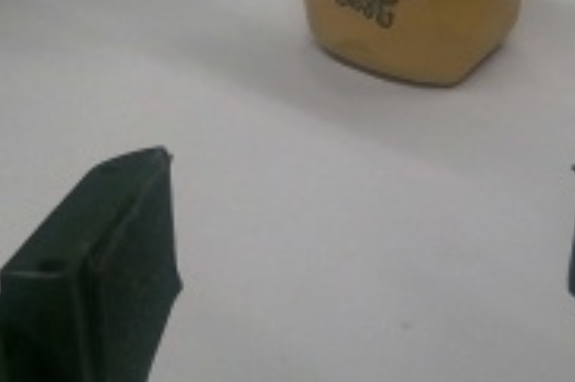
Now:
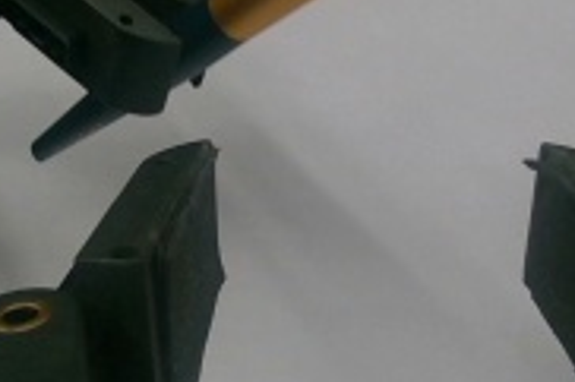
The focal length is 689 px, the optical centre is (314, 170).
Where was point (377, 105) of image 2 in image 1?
[2, 14]
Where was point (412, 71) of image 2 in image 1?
out of view
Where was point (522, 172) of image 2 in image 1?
[118, 43]
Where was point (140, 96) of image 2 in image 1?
moved
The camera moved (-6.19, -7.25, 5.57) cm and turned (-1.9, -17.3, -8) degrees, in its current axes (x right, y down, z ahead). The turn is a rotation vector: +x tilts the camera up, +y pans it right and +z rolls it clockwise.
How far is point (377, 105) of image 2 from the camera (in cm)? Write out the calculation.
In image 1: (2, 14)
Lens distortion: small
Without the rotation = (2, 14) rotated by (1.9, 17.3, 8) degrees = (250, -22)
Disparity in x = 250 − 377 = -127 px
Pixels from centre = 250 − 314 = -64 px
Depth = (focal length × move right − pixels from centre × move ahead) ÷ disparity = (689 × (-6.19) − (-64) × 5.57) ÷ (-127) = (-4264.91 − (-356.48)) ÷ (-127) = -3908.43 ÷ (-127) = 30.8 cm
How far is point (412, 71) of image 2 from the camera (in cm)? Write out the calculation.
In image 1: out of view, so can't triangulate
Depth ≈ 32.3 cm
